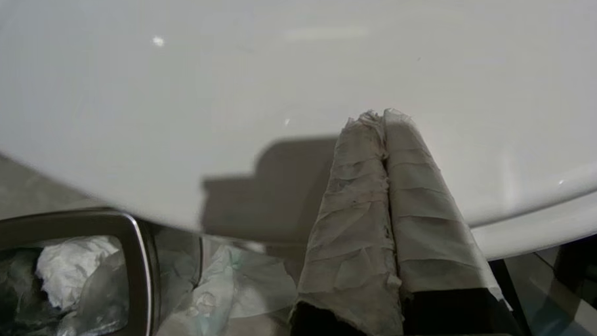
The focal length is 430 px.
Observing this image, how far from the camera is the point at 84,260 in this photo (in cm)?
60.9

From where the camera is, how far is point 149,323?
1.659 feet

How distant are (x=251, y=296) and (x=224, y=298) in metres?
0.047

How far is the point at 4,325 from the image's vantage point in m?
0.540

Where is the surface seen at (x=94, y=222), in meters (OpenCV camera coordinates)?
(-0.235, 0.063, 0.520)

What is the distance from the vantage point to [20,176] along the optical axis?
2.616ft

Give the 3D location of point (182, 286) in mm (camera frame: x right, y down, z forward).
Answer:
(-180, 184, 692)

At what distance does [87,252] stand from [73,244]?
2.5 centimetres

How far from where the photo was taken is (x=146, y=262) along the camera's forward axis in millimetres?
506

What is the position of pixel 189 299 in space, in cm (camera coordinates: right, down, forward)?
(-19.0, 23.3, 78.6)

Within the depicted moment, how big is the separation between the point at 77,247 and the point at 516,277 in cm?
61.9

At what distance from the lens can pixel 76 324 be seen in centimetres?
53.8

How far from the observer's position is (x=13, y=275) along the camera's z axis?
22.60 inches

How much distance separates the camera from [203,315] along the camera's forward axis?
790 mm

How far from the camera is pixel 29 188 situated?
2.606 ft

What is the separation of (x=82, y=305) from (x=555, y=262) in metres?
0.636
